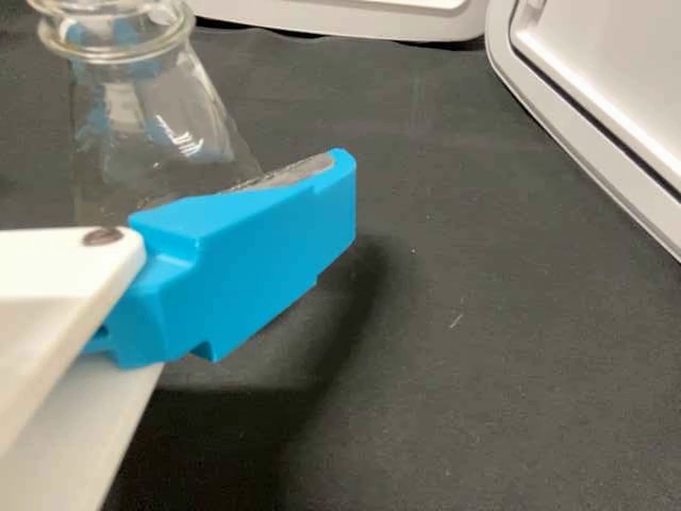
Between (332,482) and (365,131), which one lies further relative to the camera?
(365,131)

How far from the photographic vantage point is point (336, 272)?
0.204 metres

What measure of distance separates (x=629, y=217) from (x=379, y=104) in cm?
14.9

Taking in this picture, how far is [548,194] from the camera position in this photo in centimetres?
23.7

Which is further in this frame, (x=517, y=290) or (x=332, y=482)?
(x=517, y=290)

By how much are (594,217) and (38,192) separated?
0.272m

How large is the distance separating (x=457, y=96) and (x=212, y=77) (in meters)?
0.156

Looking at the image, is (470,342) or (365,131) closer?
(470,342)

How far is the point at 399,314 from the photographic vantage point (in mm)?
190

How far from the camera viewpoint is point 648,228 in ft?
0.721

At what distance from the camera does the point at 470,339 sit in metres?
0.184

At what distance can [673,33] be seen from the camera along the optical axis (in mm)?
194

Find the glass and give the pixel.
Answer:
(139, 118)

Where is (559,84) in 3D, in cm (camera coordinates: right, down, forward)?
(12.0, -9.2, 25.1)

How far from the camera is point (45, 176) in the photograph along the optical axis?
238mm

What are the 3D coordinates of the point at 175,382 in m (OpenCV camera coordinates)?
(-0.059, 0.046, 0.170)

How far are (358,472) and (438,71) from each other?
0.253 metres

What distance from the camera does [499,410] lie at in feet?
0.545
